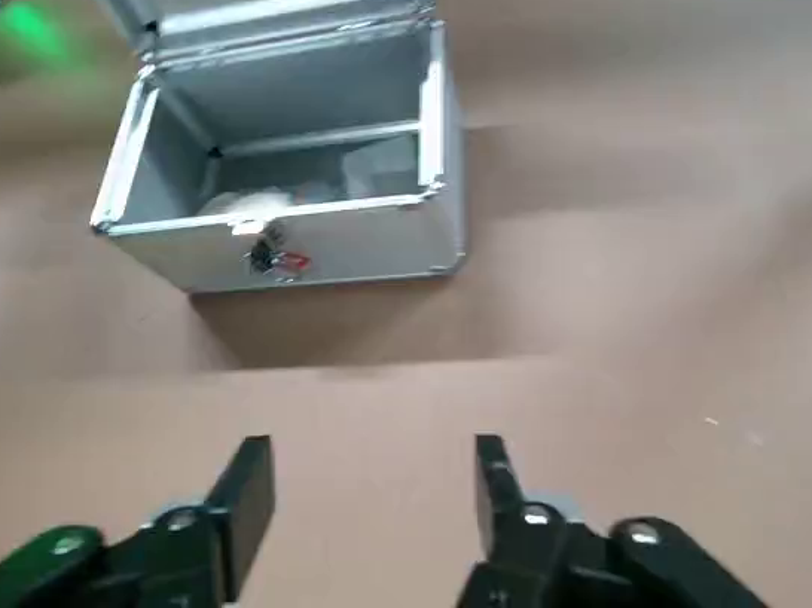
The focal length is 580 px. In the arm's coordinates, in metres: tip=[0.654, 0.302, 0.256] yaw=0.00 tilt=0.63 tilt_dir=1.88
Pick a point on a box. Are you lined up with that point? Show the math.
Box: at (287, 244)
Spot straight below the gripper: (481, 513)
Offset right in the image ≈ -0.115 m
Offset up in the image ≈ 0.170 m
Image right, in the arm's axes = (cos(yaw), sin(yaw)) = (cos(0.00), sin(0.00)) = (1.000, 0.000)
Image up, in the arm's axes = (-sin(yaw), cos(yaw)) = (0.000, 1.000)
Move = offset right * image right + offset up * image up = -0.115 * (1.000, 0.000) + 0.170 * (0.000, 1.000) = (-0.115, 0.170) m
Goal = tip + move = (0.654, 0.302) + (-0.115, 0.170) = (0.539, 0.472) m
Distance to move = sqrt((-0.115)^2 + 0.170^2) = 0.205 m
Lined up (within 0.02 m)? 0.205 >= 0.02, so no
